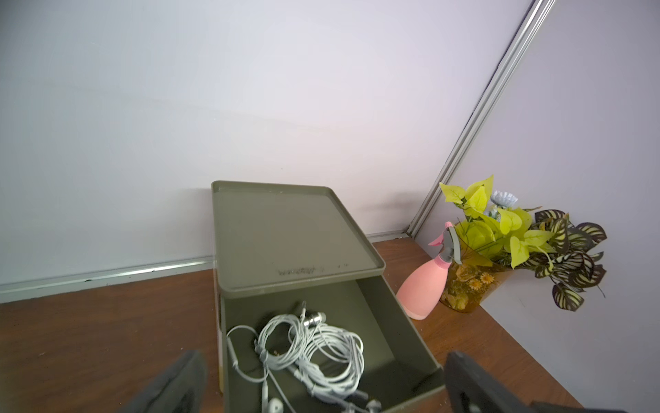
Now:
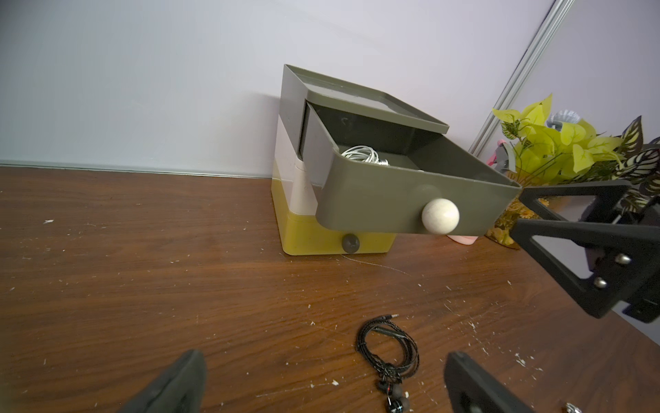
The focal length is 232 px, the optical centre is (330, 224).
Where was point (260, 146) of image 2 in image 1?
[200, 236]
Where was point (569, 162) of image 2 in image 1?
[509, 247]
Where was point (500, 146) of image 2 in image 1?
[446, 230]
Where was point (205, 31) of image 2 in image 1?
[115, 145]
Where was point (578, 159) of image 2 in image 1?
[515, 253]
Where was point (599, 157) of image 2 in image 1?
[533, 248]
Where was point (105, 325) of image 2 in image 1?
out of view
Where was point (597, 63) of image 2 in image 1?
[532, 139]
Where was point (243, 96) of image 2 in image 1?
[173, 196]
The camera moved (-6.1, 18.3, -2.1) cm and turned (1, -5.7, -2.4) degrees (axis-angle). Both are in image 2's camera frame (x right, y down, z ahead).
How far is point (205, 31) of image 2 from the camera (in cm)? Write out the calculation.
Same point in image 1: (115, 145)
Lens distortion: small, but non-square pixels can throw off triangulation
Depth ≈ 37.8 cm
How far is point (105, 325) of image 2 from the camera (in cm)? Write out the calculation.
Same point in image 1: out of view, so can't triangulate
Depth ≈ 23.0 cm
